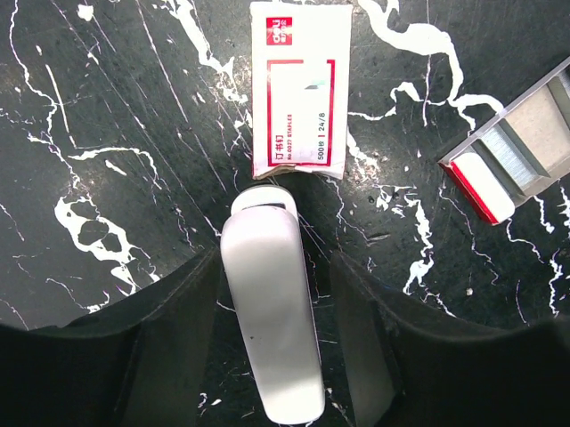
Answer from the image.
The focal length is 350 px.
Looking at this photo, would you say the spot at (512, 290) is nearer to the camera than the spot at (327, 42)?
no
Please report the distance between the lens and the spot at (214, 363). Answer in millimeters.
Roughly 192 mm from the viewpoint.
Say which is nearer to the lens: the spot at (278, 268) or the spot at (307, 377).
That's the spot at (278, 268).
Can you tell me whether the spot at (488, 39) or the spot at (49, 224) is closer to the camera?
The spot at (488, 39) is the nearer one.
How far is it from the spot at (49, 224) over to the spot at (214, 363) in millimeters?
I get 112 mm.
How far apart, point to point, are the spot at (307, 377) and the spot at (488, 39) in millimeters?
Just about 159 mm.
